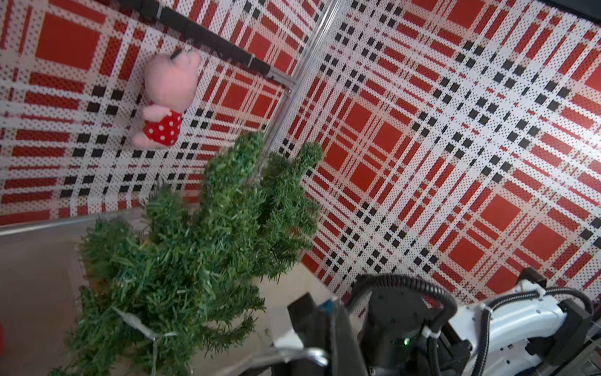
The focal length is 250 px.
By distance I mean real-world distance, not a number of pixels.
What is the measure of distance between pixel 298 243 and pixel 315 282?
0.313 metres

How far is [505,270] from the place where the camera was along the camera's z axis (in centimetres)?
63.4

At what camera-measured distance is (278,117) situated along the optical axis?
0.924 meters

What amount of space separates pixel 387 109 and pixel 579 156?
47.7cm

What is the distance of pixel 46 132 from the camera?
509mm

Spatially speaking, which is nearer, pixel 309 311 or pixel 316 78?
pixel 309 311

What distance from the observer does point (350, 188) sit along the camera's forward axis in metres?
0.834

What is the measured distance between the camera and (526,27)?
1.849 feet

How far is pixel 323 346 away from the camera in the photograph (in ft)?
0.246

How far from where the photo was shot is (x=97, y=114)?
54.7 centimetres

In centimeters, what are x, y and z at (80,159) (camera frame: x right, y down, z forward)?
(-45.5, -5.7, 58.4)

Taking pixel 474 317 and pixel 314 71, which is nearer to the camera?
pixel 474 317

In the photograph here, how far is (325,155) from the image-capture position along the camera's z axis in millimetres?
868

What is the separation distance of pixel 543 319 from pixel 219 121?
0.812 metres

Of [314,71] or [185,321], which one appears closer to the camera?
[185,321]

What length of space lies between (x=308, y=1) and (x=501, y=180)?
28.15 inches

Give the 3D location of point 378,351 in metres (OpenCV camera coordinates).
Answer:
(0.081, 0.157, 0.261)

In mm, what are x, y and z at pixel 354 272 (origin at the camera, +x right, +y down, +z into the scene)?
(185, 267, 854)

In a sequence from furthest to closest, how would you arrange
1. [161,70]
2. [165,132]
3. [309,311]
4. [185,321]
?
[165,132], [161,70], [185,321], [309,311]

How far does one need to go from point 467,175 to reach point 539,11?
1.339 ft

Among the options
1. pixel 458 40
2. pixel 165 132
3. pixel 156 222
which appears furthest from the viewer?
pixel 458 40

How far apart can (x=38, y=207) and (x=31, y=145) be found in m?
0.145

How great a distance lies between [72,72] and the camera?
47.4cm
